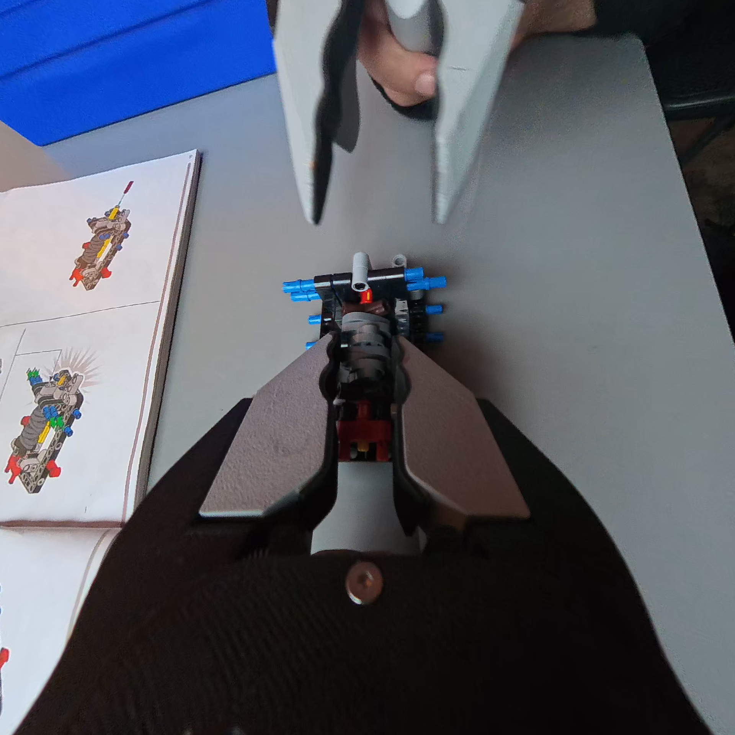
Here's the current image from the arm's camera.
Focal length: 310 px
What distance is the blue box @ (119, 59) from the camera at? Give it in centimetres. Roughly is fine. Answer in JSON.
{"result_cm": 24}

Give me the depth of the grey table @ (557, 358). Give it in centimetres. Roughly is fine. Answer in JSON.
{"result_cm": 15}

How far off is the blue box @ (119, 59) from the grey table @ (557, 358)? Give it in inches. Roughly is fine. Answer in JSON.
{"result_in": 15}

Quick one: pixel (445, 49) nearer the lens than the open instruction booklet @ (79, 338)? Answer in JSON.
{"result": true}

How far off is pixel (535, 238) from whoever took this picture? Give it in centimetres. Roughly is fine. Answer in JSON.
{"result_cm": 17}

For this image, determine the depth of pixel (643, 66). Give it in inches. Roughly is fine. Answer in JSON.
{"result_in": 7}

